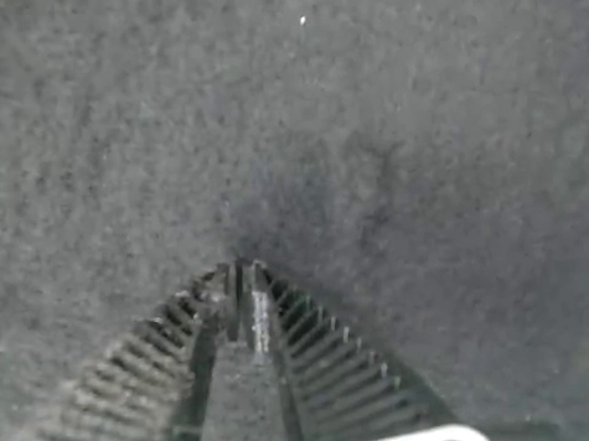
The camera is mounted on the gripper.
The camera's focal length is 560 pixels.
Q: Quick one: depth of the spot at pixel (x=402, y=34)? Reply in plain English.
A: Seen from the camera, the spot at pixel (x=402, y=34) lies at a depth of 107 mm.
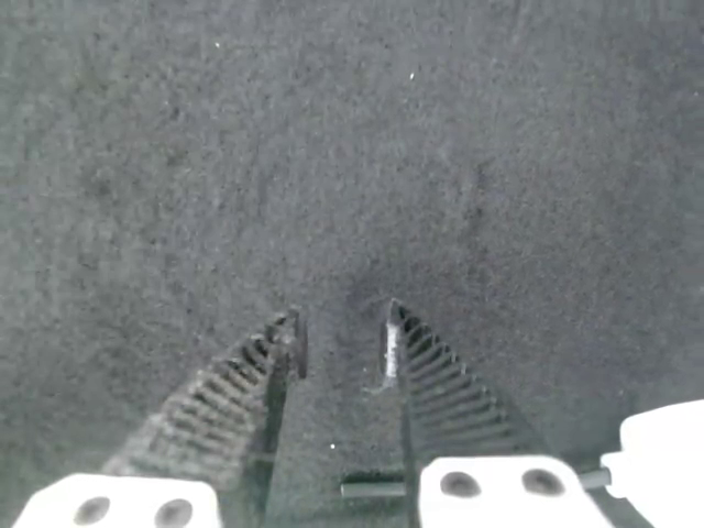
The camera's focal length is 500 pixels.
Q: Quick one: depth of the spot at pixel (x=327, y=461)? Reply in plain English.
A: Seen from the camera, the spot at pixel (x=327, y=461) lies at a depth of 145 mm.
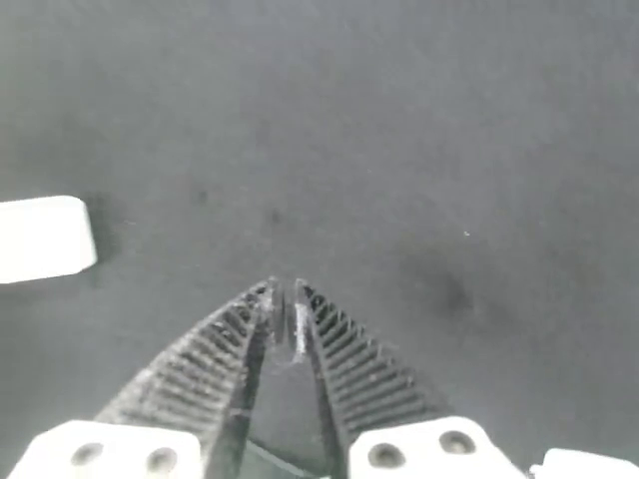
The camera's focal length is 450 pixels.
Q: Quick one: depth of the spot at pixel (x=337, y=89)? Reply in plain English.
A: Seen from the camera, the spot at pixel (x=337, y=89) lies at a depth of 194 mm.
